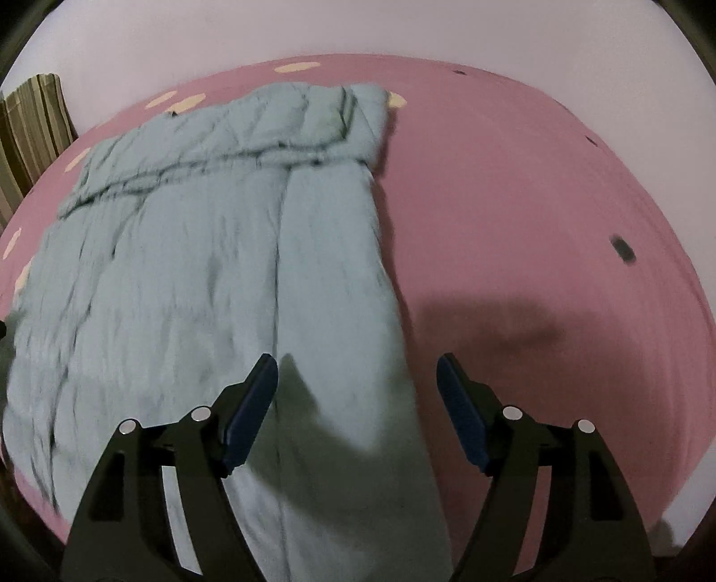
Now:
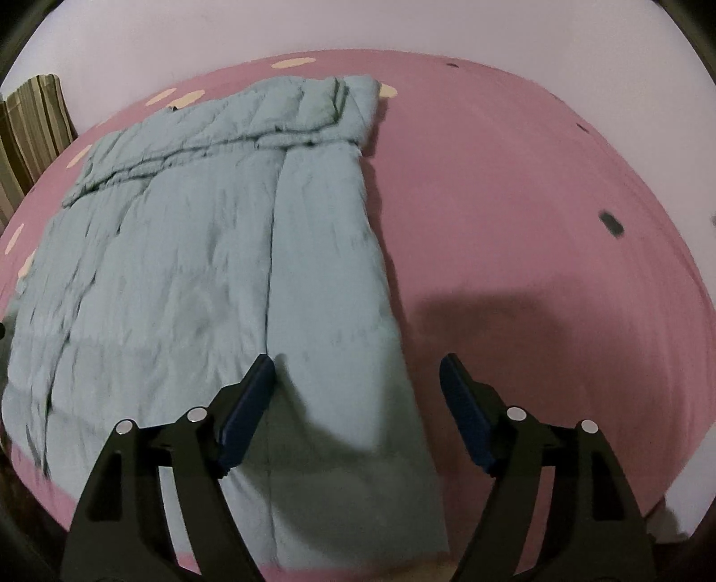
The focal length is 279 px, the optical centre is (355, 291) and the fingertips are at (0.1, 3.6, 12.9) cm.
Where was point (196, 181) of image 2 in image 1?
[194, 202]
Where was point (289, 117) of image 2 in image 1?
[293, 130]
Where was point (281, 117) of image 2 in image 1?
[284, 131]
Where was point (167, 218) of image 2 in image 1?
[164, 245]
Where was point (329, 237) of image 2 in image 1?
[338, 279]
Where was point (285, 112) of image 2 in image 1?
[289, 125]
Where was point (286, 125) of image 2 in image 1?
[290, 139]
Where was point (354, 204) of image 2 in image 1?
[365, 238]
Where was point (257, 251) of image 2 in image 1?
[261, 292]
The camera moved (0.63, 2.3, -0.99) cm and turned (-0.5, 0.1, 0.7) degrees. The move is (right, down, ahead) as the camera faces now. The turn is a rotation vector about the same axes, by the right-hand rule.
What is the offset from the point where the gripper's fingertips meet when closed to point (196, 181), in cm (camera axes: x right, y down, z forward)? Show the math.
In image 1: (194, 202)
Lens distortion: too large to triangulate
Estimated depth ≈ 19.6 cm
Right of the camera ≈ -13.6 cm
Down from the camera ≈ -9.4 cm
Offset = (right, down, depth) - fingertips = (-13.6, -9.4, 19.6) - (0.1, 3.6, 12.9) = (-13.7, -13.0, 6.7) cm
Between the fingers? no
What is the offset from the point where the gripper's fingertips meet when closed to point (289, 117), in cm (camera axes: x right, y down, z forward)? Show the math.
In image 1: (293, 130)
Lens distortion: too large to triangulate
Estimated depth ≈ 24.2 cm
Right of the camera ≈ -6.9 cm
Down from the camera ≈ -18.1 cm
Offset = (right, down, depth) - fingertips = (-6.9, -18.1, 24.2) - (0.1, 3.6, 12.9) = (-7.0, -21.7, 11.3) cm
Between the fingers? no
